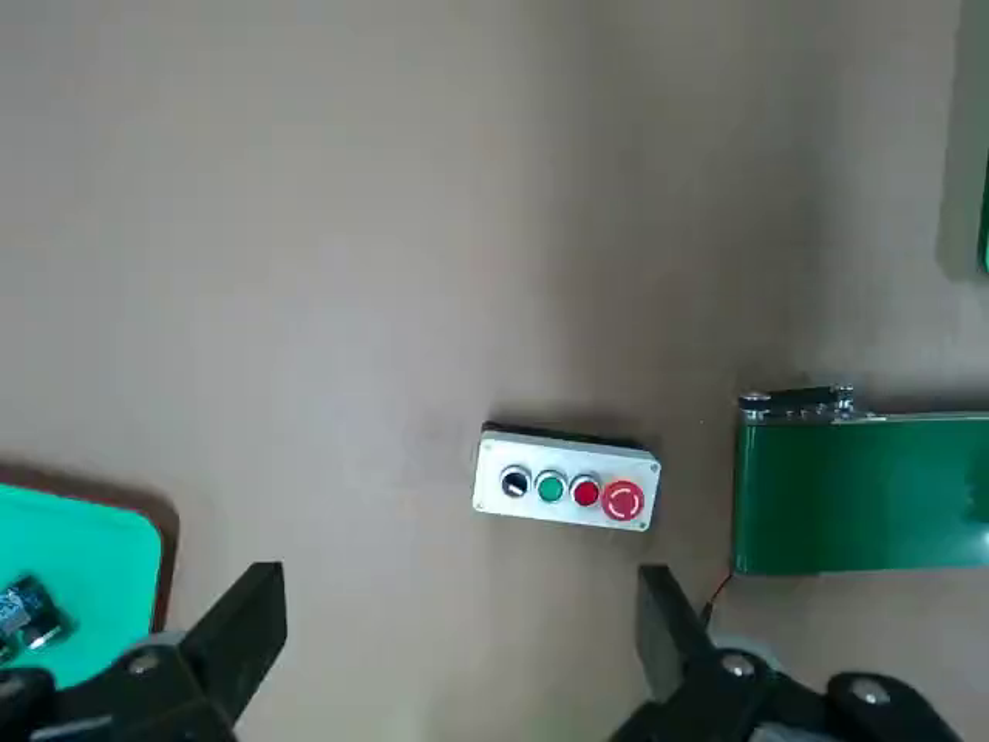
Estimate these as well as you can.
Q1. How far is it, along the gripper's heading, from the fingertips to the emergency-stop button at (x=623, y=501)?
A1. 0.381 m.

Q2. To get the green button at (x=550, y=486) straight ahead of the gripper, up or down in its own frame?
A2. Down.

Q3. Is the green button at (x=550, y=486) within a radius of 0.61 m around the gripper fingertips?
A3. Yes.

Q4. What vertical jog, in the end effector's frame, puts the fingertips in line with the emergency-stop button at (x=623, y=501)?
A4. 0.109 m down.

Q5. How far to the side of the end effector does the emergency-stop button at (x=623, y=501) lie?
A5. 0.117 m right.

